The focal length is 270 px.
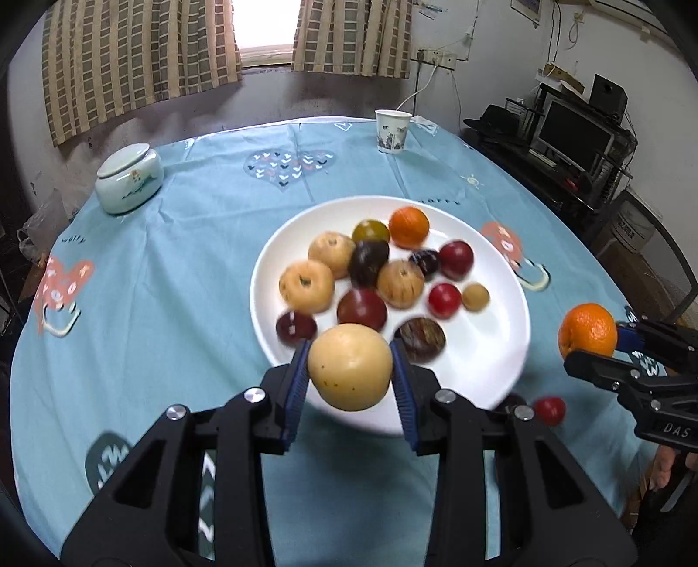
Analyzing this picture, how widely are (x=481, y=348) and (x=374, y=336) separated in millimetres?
158

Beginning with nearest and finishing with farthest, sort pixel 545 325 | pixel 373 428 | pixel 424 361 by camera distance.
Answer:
pixel 373 428, pixel 424 361, pixel 545 325

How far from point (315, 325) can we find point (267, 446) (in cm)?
13.5

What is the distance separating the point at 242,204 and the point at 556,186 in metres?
1.106

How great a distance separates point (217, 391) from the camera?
0.580ft

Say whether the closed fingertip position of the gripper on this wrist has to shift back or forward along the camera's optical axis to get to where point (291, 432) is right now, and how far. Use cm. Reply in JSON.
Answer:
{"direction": "back", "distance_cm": 5.5}

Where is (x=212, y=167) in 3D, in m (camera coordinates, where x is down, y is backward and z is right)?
(-0.197, -0.409, -0.244)

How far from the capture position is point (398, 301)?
8.75 inches

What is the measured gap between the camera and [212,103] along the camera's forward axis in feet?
2.564

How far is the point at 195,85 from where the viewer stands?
631 mm

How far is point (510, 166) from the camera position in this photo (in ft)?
3.084

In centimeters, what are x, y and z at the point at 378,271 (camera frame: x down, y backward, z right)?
(-0.4, -22.7, 2.5)

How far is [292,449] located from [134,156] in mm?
457

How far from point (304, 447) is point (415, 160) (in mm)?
485

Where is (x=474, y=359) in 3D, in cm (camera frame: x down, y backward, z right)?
(7.2, -20.8, 11.0)

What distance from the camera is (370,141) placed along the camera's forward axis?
508 millimetres

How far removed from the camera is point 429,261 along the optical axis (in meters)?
0.243

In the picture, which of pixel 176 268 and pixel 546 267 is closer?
pixel 176 268

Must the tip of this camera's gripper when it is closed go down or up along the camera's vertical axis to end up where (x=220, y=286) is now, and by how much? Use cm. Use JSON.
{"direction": "up", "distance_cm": 2.5}

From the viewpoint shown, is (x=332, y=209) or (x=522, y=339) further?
(x=332, y=209)

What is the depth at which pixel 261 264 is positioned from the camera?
0.738ft

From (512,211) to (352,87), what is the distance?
915 millimetres

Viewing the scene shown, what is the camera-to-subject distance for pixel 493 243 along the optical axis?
323 millimetres

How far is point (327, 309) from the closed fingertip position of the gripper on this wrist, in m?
0.104

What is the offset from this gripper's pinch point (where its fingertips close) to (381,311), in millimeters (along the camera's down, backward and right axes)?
(-9, -71, 25)

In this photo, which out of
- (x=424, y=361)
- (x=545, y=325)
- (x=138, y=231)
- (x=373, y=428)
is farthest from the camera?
(x=138, y=231)

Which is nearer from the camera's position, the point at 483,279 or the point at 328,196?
the point at 483,279
